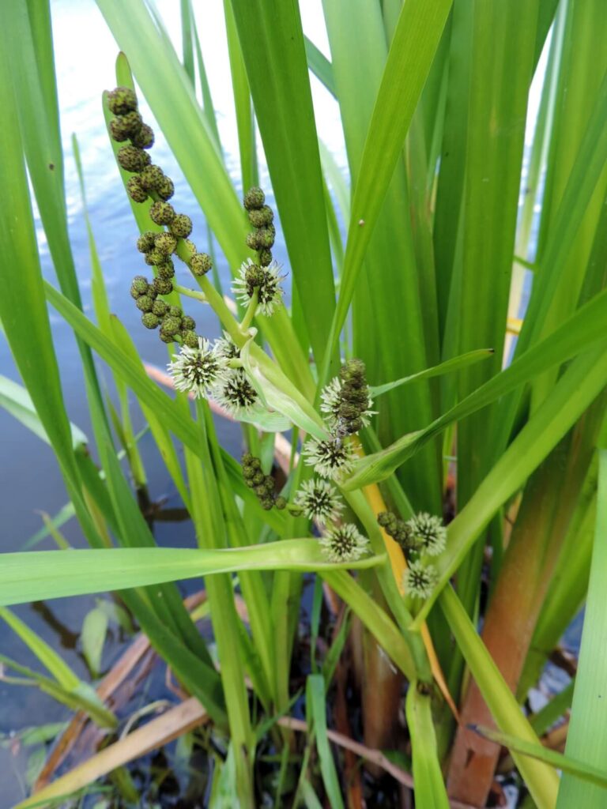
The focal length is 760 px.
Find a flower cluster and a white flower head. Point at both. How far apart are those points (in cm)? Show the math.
Flower cluster: pixel (159, 216), depth ~ 23.8 cm
White flower head: pixel (344, 408), depth ~ 26.1 cm
Offset across the image ~ 8.5 cm
Depth offset = 26.1 - 23.8 = 2.3 cm
Straight-line distance = sqrt(offset across the image**2 + depth offset**2) = sqrt(8.5**2 + 2.3**2) = 8.8 cm
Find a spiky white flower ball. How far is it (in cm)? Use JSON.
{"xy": [198, 369], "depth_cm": 27.8}
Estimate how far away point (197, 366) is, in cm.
27.8
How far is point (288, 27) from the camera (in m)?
0.253
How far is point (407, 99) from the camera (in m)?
0.229
